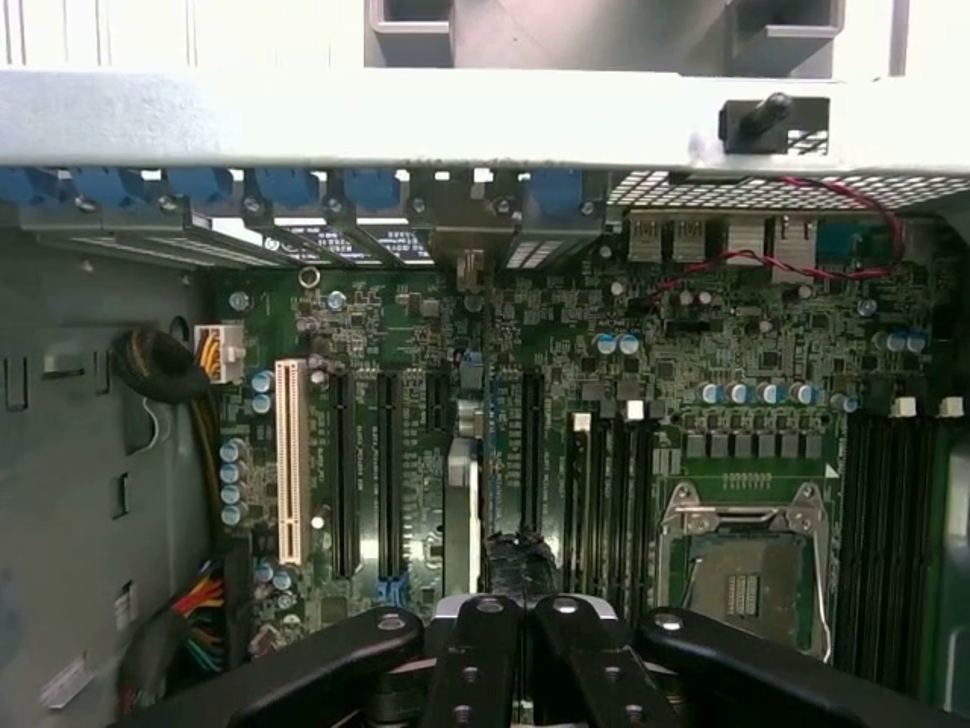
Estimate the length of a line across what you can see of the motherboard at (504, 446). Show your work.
Real size: about 30.6 cm
Edge pixels: (225, 443), (932, 452)
Apparent size = sqrt((932 - 225)^2 + (452 - 443)^2) = 707 px
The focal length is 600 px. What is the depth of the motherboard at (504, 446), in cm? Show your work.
Distance from the camera = focal length * real size / apparent size = 600 * 30.6 / 707 = 26.0 cm
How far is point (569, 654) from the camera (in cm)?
8.9
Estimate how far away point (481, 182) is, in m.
0.143
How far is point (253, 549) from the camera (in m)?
0.258
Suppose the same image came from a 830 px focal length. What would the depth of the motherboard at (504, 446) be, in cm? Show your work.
Distance from the camera = focal length * real size / apparent size = 830 * 30.6 / 707 = 35.9 cm
